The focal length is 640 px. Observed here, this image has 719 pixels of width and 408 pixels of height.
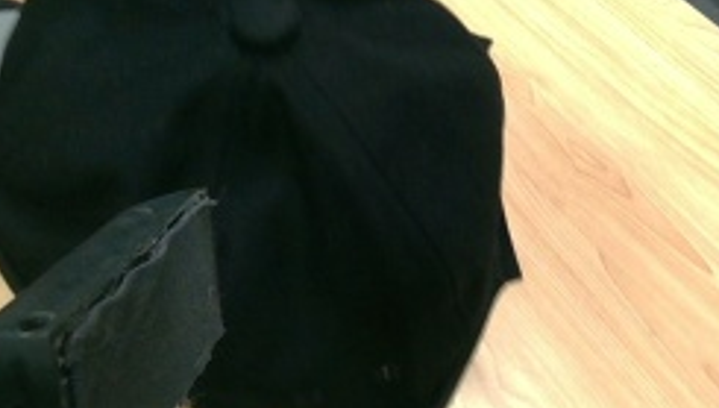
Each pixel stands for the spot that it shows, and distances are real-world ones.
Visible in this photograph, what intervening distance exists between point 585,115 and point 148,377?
0.432 metres

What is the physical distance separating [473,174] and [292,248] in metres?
0.056

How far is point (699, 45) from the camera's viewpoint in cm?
48.9

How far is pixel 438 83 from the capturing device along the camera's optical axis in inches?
6.88

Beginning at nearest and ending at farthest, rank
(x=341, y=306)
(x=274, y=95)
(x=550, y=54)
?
(x=274, y=95) → (x=341, y=306) → (x=550, y=54)

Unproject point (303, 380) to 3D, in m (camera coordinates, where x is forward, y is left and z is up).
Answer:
(0.184, 0.015, -0.049)

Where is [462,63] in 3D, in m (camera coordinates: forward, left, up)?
(0.188, -0.031, 0.042)

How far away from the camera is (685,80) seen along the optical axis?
472 mm

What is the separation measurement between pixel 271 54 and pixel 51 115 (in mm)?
63

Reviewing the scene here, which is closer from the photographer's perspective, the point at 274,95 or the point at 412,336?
the point at 274,95

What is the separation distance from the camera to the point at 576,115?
455 millimetres

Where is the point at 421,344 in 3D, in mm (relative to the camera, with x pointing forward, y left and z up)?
(185, -18, -41)

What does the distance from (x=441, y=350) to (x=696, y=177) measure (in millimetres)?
328

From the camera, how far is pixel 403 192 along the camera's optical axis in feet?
0.543

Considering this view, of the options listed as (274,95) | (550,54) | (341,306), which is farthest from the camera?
(550,54)

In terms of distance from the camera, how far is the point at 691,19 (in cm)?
50.3

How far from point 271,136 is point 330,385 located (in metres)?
0.074

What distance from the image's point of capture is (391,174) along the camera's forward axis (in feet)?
0.537

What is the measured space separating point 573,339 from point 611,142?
0.152m

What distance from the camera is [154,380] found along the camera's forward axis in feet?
0.261

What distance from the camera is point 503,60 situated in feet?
1.570

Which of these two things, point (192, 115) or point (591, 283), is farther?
point (591, 283)

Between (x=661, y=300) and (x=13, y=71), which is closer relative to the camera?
(x=13, y=71)
